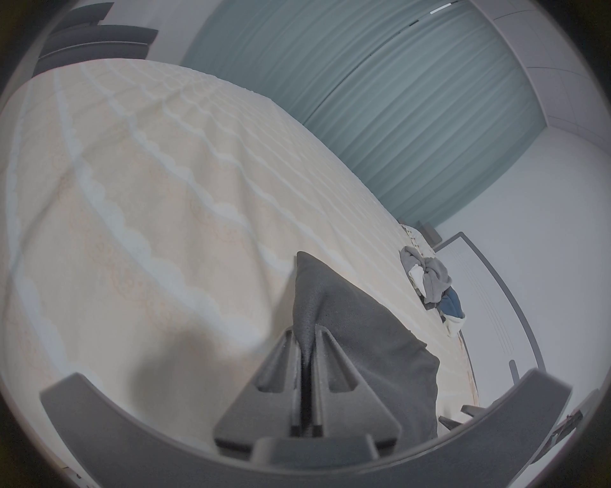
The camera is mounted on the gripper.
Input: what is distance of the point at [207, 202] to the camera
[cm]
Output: Estimated at 13.3 centimeters.
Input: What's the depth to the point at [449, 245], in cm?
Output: It's about 124.5 centimeters away.
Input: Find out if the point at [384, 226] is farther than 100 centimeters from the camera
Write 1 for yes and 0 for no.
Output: 0
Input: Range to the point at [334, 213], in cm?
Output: Close to 32.3 centimeters.
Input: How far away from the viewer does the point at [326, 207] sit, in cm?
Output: Estimated at 31.1 centimeters.
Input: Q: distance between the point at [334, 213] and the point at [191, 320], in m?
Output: They're about 0.294 meters apart.
